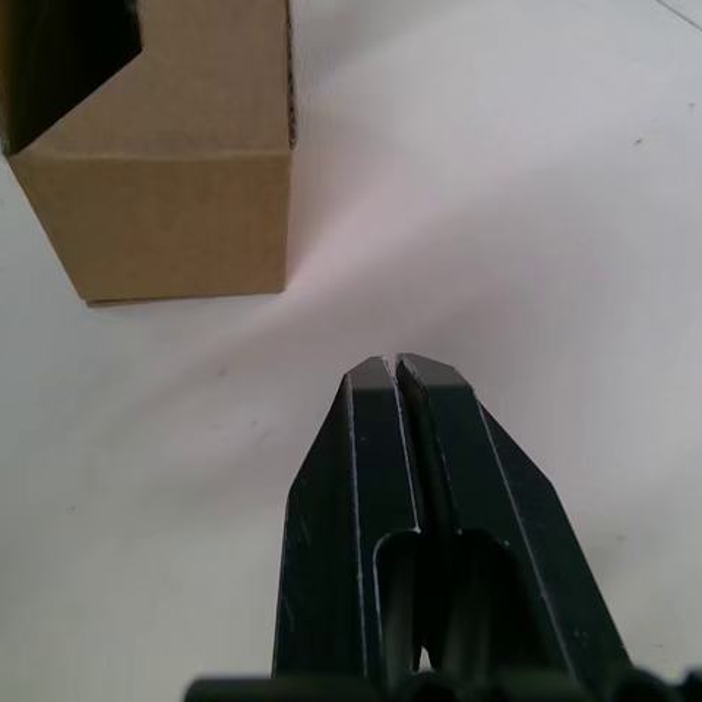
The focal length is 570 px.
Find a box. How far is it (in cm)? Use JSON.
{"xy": [148, 123], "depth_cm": 12.7}
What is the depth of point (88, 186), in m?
0.13
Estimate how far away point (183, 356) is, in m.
0.17
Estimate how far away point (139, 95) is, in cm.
12.7
